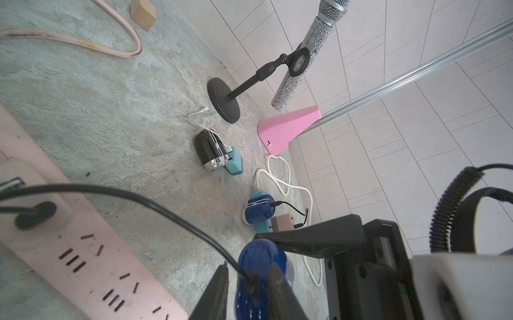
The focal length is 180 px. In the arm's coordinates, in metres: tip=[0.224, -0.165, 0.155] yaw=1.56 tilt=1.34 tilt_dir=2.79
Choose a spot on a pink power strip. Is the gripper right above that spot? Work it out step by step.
Pink power strip: pixel (83, 249)
Going straight down, the gripper lands at: (119, 292)
Gap right in the image ≈ -0.039 m
Gap up in the image ≈ 0.024 m
Image right, in the arm's axes = (cos(yaw), sin(yaw)) = (cos(1.56), sin(1.56)) = (0.011, 1.000)
Image up, in the arm's axes = (-sin(yaw), cos(yaw)) = (-1.000, 0.011)
Move = gap right * image right + gap up * image up = -0.039 * (0.011, 1.000) + 0.024 * (-1.000, 0.011) = (-0.024, -0.039) m
New position = tip + move = (0.224, -0.165) + (-0.024, -0.039) = (0.200, -0.204) m
Length of the move = sqrt((-0.024)^2 + (-0.039)^2) = 0.046 m
Lined up (within 0.02 m)? 0.046 >= 0.02, so no
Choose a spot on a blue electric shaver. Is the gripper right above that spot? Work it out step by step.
Blue electric shaver: pixel (261, 258)
Going straight down, the gripper lands at: (119, 292)
Gap right in the image ≈ 0.025 m
Gap up in the image ≈ 0.012 m
Image right, in the arm's axes = (cos(yaw), sin(yaw)) = (cos(1.56), sin(1.56)) = (0.011, 1.000)
Image up, in the arm's axes = (-sin(yaw), cos(yaw)) = (-1.000, 0.011)
Move = gap right * image right + gap up * image up = 0.025 * (0.011, 1.000) + 0.012 * (-1.000, 0.011) = (-0.012, 0.025) m
New position = tip + move = (0.224, -0.165) + (-0.012, 0.025) = (0.212, -0.140) m
Length of the move = sqrt((-0.012)^2 + 0.025^2) = 0.028 m
Lined up (within 0.02 m)? 0.028 >= 0.02, so no
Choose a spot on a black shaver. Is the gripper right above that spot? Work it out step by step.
Black shaver: pixel (208, 149)
Going straight down, the gripper lands at: (119, 292)
Gap right in the image ≈ 0.055 m
Gap up in the image ≈ 0.204 m
Image right, in the arm's axes = (cos(yaw), sin(yaw)) = (cos(1.56), sin(1.56)) = (0.011, 1.000)
Image up, in the arm's axes = (-sin(yaw), cos(yaw)) = (-1.000, 0.011)
Move = gap right * image right + gap up * image up = 0.055 * (0.011, 1.000) + 0.204 * (-1.000, 0.011) = (-0.203, 0.057) m
New position = tip + move = (0.224, -0.165) + (-0.203, 0.057) = (0.021, -0.108) m
Length of the move = sqrt((-0.203)^2 + 0.057^2) = 0.211 m
Lined up (within 0.02 m)? 0.211 >= 0.02, so no
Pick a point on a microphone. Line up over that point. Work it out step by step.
Microphone: pixel (302, 55)
Going straight down, the gripper lands at: (119, 292)
Gap right in the image ≈ 0.100 m
Gap up in the image ≈ 0.393 m
Image right, in the arm's axes = (cos(yaw), sin(yaw)) = (cos(1.56), sin(1.56)) = (0.011, 1.000)
Image up, in the arm's axes = (-sin(yaw), cos(yaw)) = (-1.000, 0.011)
Move = gap right * image right + gap up * image up = 0.100 * (0.011, 1.000) + 0.393 * (-1.000, 0.011) = (-0.392, 0.104) m
New position = tip + move = (0.224, -0.165) + (-0.392, 0.104) = (-0.168, -0.061) m
Length of the move = sqrt((-0.392)^2 + 0.104^2) = 0.406 m
Lined up before moving (within 0.02 m)? 0.406 >= 0.02, so no
